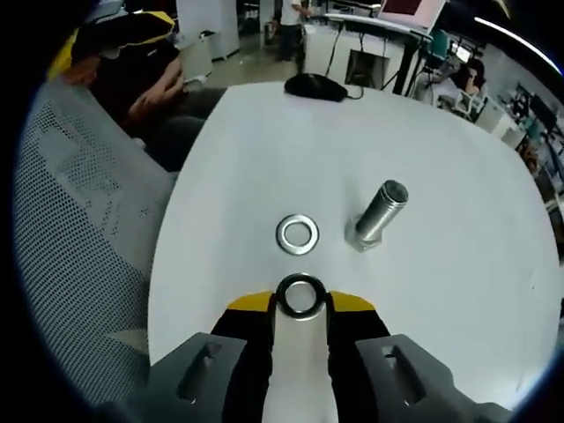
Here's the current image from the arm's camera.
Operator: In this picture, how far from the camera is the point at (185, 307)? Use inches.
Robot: 4.8 inches
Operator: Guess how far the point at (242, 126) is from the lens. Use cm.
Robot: 23.8 centimetres
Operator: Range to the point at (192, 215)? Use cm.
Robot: 16.7 centimetres
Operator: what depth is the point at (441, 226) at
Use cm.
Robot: 16.1 centimetres
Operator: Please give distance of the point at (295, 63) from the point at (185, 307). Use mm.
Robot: 3606 millimetres
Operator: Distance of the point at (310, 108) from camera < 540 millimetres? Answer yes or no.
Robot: yes
